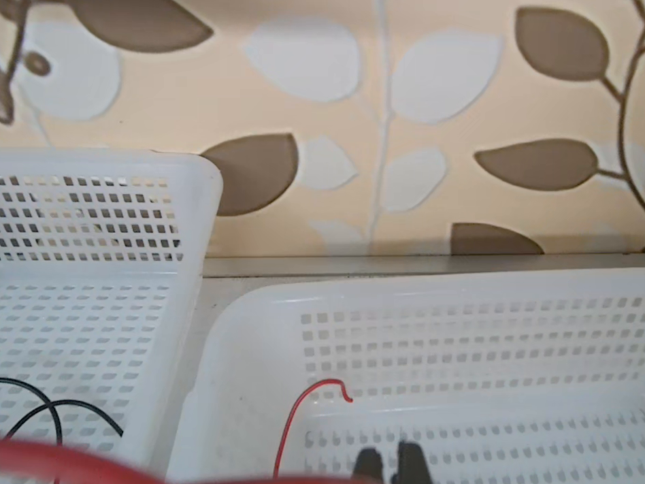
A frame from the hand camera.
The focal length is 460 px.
Find the depth of the surface at (187,35).
31.3 centimeters
What distance separates the surface at (54,288) from the camera?
43.5 centimeters
If I'm looking through this camera, how far away is the surface at (399,205)?
40.8 centimeters
what is distance of the surface at (259,65) to the camera
32.4 centimeters
Estimate how far from the lens the surface at (325,297) is.
28.9 centimeters
What's the range from the camera to the surface at (218,218)?
43.4 centimeters
Quick one: depth of the surface at (147,56)?
32.7 centimeters
I'd like to know the distance between the surface at (325,297) and the surface at (187,35).
18.7 centimeters
